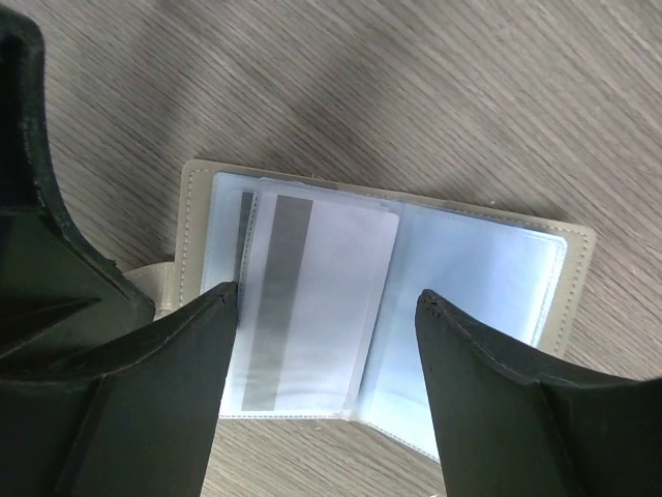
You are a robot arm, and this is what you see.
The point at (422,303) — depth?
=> 13.9 cm
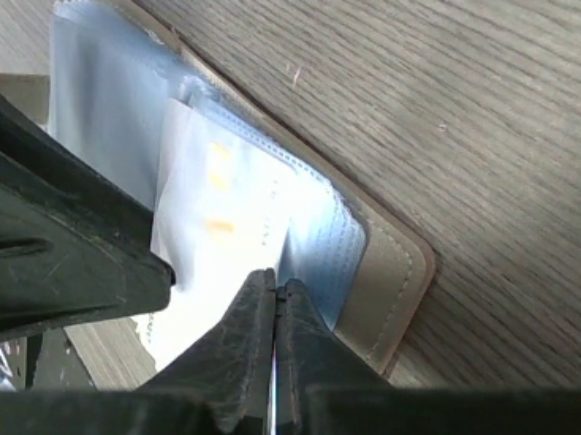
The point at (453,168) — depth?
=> 11.5 cm
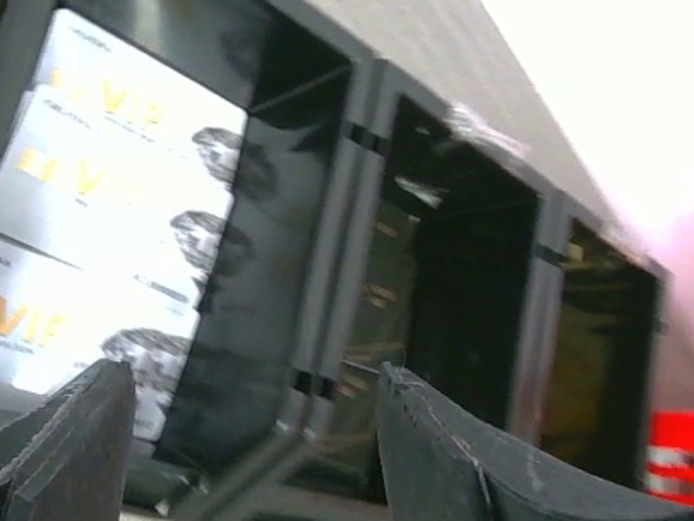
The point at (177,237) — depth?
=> 25.8 cm
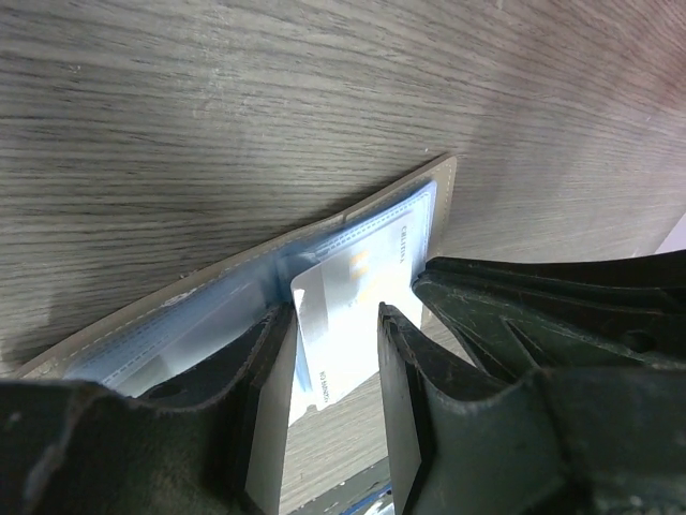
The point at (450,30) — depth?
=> 13.1 cm
